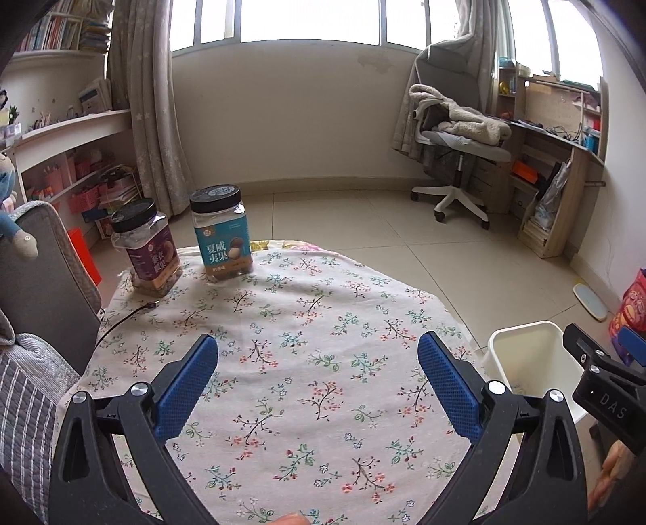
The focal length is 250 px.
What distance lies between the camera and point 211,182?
1480 mm

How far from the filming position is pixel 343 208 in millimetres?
1410

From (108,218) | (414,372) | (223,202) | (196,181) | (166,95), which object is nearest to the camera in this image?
(414,372)

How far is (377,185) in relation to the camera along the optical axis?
1.673 metres

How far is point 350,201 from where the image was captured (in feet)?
4.947

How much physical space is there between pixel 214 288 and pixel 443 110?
57.76 inches

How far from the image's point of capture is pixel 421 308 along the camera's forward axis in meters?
0.392

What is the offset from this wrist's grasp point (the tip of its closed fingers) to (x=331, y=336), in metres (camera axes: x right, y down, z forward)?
(0.020, 0.065, 0.224)

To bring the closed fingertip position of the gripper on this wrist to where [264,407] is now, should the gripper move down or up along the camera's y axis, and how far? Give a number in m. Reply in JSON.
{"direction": "down", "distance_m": 0.134}

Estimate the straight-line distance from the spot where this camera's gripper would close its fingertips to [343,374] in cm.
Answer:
20.1

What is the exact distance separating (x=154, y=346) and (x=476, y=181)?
203.3cm

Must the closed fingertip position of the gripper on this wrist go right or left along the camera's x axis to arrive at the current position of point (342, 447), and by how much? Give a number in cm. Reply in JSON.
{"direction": "right", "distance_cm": 2.7}

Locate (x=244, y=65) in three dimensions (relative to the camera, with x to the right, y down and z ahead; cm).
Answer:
(-43.6, -119.1, 106.0)

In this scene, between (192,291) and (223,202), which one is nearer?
(223,202)

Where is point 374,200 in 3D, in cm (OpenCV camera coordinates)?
(35.7, -42.7, 152.1)

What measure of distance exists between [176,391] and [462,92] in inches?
75.66

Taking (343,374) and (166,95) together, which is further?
(166,95)

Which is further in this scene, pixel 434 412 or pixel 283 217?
pixel 283 217

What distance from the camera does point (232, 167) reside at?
1456 millimetres

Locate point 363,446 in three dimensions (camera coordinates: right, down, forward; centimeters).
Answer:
(5.1, 19.7, 21.9)

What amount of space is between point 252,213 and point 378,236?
71.4 cm

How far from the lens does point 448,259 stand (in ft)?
3.275

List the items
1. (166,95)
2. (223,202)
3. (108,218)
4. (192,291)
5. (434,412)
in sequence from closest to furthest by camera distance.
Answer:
(434,412), (223,202), (192,291), (166,95), (108,218)

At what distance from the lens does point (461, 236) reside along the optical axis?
1.175m

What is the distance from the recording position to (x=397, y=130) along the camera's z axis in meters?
1.376

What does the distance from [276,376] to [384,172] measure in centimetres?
165.8

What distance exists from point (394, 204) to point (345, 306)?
1251 millimetres
